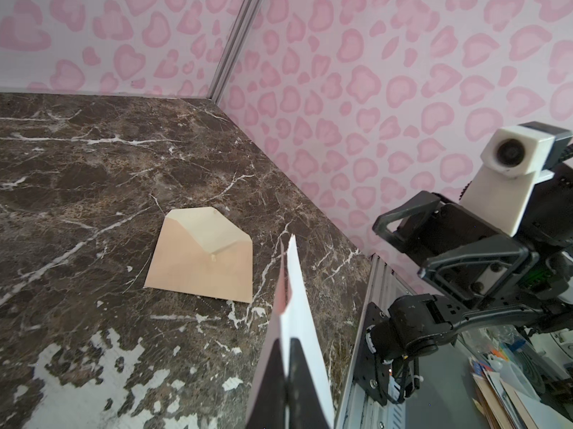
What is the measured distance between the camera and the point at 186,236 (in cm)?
38.8

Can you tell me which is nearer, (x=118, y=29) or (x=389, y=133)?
(x=118, y=29)

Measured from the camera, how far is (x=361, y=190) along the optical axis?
736 mm

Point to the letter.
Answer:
(298,308)

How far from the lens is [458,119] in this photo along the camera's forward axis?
1.930 feet

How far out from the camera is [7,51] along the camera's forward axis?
0.376 metres

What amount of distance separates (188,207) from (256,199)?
176 millimetres

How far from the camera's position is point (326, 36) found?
64.1cm

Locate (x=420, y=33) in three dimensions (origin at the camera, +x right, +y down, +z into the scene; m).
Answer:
(0.313, -0.397, 0.563)

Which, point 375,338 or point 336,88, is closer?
point 375,338

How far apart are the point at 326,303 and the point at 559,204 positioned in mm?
372

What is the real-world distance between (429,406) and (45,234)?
0.699 m

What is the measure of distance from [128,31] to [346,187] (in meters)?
0.635

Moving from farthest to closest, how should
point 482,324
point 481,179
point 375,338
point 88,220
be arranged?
1. point 375,338
2. point 482,324
3. point 88,220
4. point 481,179

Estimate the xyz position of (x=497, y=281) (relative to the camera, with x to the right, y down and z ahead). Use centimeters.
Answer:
(17.6, 5.2, 20.1)

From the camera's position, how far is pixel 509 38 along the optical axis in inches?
20.07

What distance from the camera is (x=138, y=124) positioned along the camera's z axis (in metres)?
0.507

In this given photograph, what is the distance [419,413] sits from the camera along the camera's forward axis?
0.458 meters
